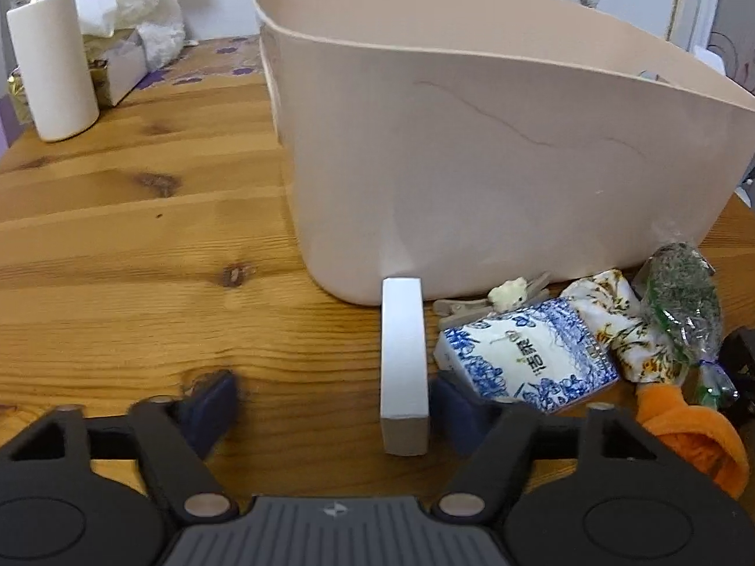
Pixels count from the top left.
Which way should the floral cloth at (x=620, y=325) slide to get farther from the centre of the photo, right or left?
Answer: Right.
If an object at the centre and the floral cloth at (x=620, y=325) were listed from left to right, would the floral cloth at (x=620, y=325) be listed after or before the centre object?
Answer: After.
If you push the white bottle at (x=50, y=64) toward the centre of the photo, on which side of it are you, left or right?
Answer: Left.
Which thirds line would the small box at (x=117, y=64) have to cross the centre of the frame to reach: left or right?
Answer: Right.
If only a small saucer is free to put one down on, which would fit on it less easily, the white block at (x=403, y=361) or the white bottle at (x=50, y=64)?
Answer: The white bottle.
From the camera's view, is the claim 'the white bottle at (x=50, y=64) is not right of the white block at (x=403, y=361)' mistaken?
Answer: No.
